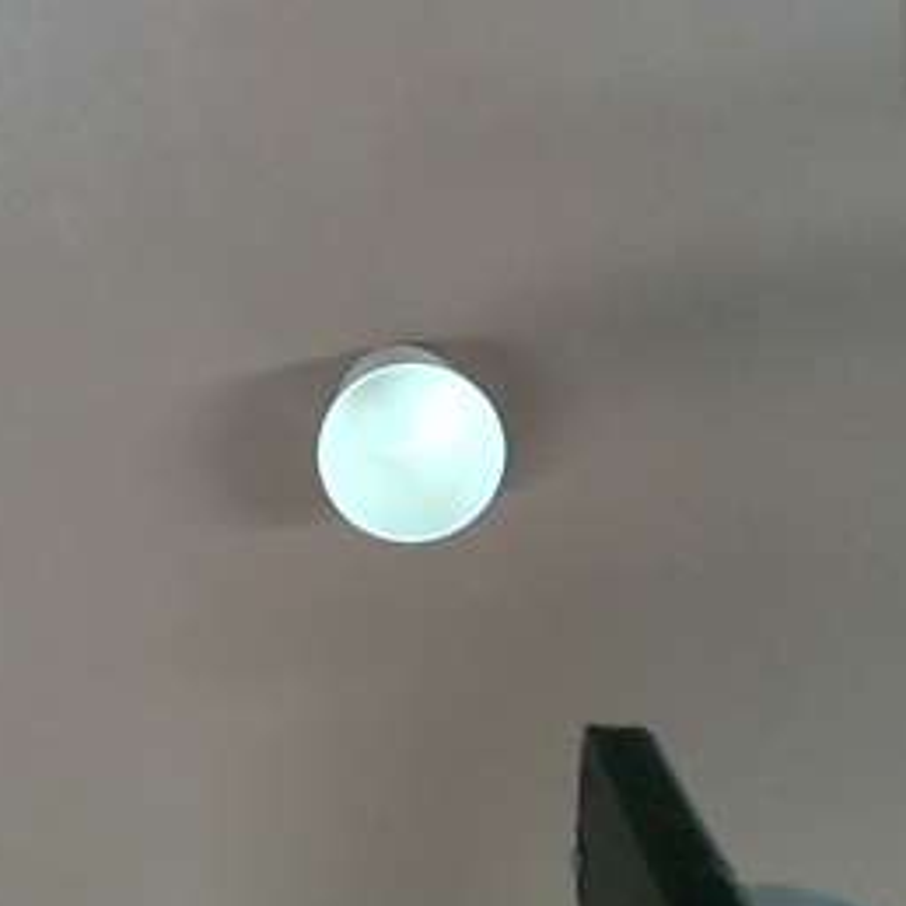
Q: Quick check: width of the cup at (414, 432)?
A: 7.7 centimetres
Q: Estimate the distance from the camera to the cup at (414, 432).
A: 56.0 centimetres
